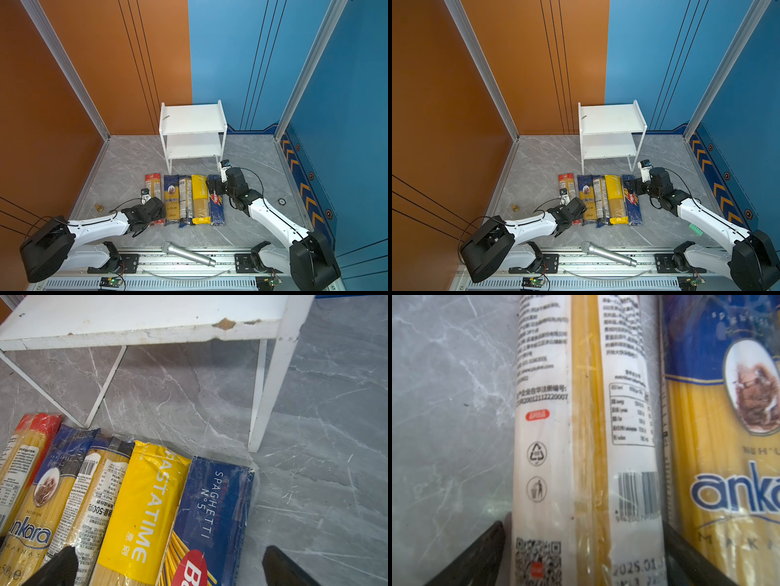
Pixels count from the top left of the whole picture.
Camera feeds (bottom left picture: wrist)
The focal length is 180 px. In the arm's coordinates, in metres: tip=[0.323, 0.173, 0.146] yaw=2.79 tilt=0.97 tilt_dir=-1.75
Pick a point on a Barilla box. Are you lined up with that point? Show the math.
Barilla box: at (217, 508)
Where the gripper would land if lowered straight down: (195, 554)
Error right in the picture ≈ 0.025 m
Error up in the picture ≈ 0.040 m
Picture right, in the arm's axes = (cos(yaw), sin(yaw)) = (cos(2.79), sin(2.79)) = (-0.939, 0.344)
Picture up, in the arm's axes = (-sin(yaw), cos(yaw)) = (-0.344, -0.939)
Move = error right × picture right + error up × picture up = 0.025 × (-0.939, 0.344) + 0.040 × (-0.344, -0.939) = (-0.037, -0.029) m
Goal = tip + move = (0.323, 0.173) + (-0.037, -0.029) = (0.286, 0.144) m
Distance to move = √((-0.037)² + (-0.029)²) = 0.047 m
Lined up (within 0.02 m)? 0.047 ≥ 0.02, so no
